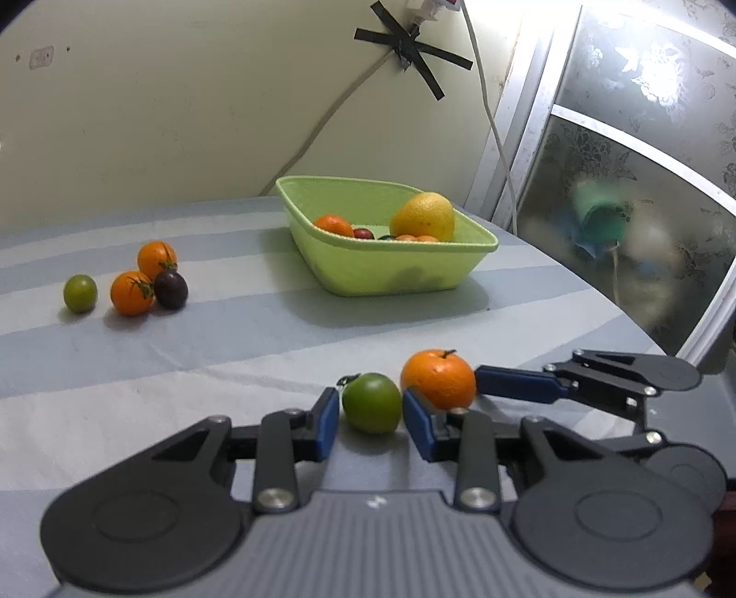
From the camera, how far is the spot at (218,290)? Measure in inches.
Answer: 8.9 inches
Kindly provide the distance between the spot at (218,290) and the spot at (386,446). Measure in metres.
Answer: 0.157 metres
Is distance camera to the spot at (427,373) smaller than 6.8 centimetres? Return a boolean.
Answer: false
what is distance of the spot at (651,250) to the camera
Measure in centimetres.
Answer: 43.6 centimetres
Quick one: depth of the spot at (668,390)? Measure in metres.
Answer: 0.131 metres
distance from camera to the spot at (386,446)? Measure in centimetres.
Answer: 16.0 centimetres
